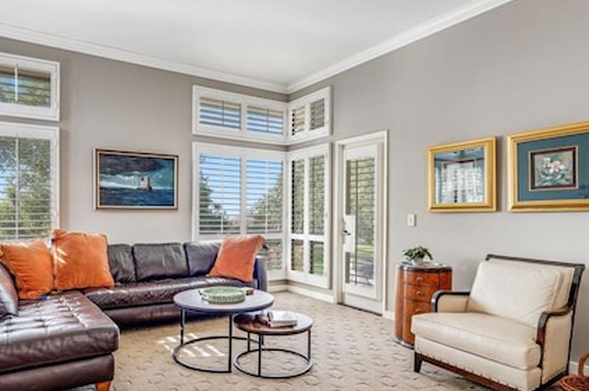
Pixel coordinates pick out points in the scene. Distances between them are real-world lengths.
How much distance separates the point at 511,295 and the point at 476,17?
2639 millimetres

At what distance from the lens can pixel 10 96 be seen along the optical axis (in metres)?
4.35

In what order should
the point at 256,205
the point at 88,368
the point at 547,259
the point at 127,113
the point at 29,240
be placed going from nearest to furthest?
the point at 88,368, the point at 547,259, the point at 29,240, the point at 127,113, the point at 256,205

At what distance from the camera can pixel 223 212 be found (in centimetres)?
597

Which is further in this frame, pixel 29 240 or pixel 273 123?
pixel 273 123

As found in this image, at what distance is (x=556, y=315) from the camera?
292 centimetres

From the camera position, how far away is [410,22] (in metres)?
4.66

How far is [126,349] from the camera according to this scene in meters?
3.53

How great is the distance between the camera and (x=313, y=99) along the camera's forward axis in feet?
20.4

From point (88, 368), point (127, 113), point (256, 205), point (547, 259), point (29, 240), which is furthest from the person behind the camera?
point (256, 205)

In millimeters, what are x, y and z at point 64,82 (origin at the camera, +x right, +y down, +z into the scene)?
(-2742, -1341, 4698)

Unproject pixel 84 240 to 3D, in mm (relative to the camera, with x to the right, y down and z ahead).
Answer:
(-2266, 479, 4194)

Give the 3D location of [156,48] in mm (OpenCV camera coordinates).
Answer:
(-1729, -1827, 5056)

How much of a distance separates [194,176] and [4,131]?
2321 mm

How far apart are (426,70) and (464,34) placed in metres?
0.48

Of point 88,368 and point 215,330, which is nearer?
point 88,368

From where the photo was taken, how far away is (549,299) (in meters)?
3.16

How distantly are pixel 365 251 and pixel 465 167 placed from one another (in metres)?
1.66

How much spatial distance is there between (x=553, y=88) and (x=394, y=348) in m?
2.59

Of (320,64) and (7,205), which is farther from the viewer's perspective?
(320,64)

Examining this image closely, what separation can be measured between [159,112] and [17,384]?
388 cm

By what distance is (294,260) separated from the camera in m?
6.46

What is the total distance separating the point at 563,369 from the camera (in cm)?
311
